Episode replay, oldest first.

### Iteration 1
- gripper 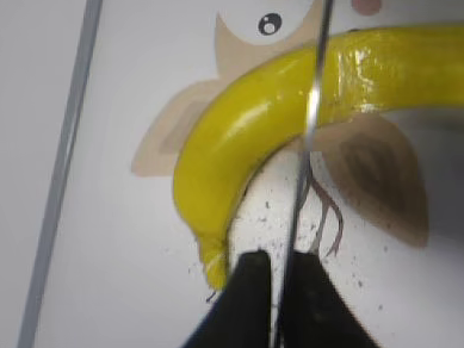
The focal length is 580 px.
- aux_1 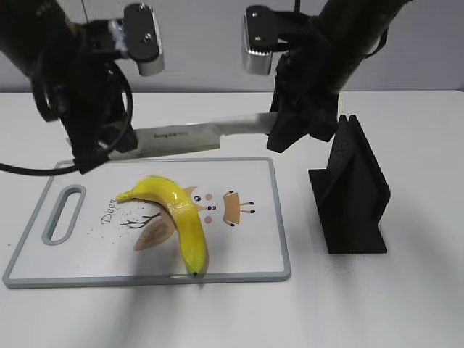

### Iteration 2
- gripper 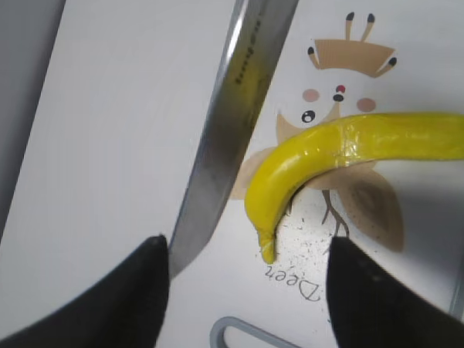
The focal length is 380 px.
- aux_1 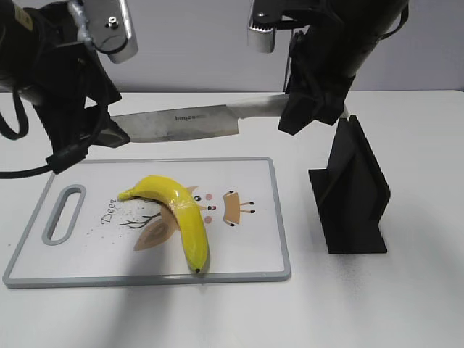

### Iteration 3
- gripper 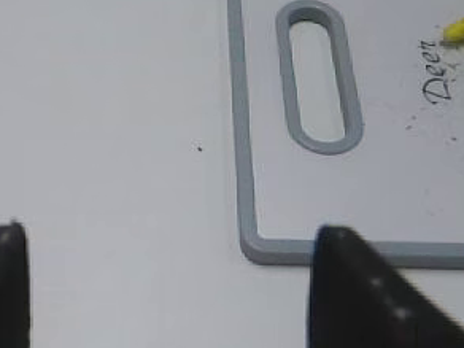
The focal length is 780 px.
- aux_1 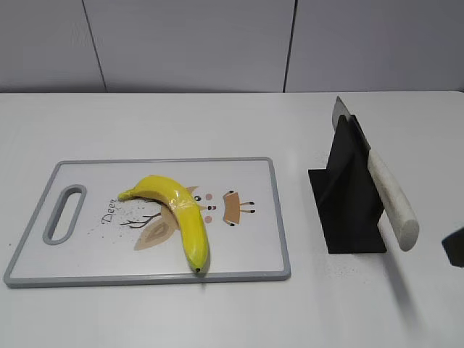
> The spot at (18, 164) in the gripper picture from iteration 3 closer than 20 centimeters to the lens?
No
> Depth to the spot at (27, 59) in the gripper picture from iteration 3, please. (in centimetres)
44.7
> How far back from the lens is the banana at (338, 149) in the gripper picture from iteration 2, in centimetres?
26.3
